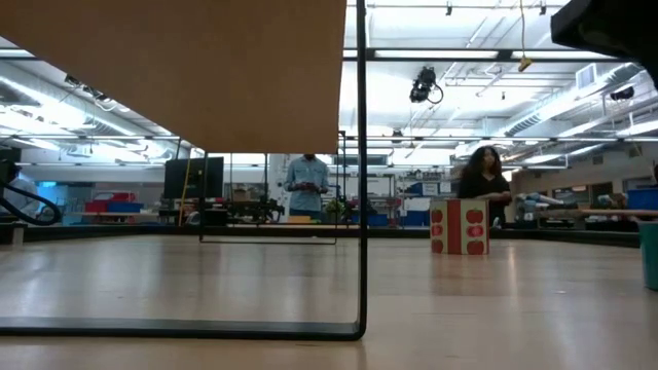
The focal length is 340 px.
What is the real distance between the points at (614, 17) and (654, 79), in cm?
3.3
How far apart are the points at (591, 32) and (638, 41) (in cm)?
2.0
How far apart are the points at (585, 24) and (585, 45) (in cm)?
2.4
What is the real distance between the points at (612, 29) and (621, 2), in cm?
1.2
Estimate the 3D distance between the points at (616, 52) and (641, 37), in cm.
4.8
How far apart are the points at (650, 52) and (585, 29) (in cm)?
3.0
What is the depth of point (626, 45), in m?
0.155
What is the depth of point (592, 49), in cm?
18.8
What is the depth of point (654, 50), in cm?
14.4
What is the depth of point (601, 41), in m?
0.168
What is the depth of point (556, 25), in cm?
18.4
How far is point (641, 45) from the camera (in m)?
0.149
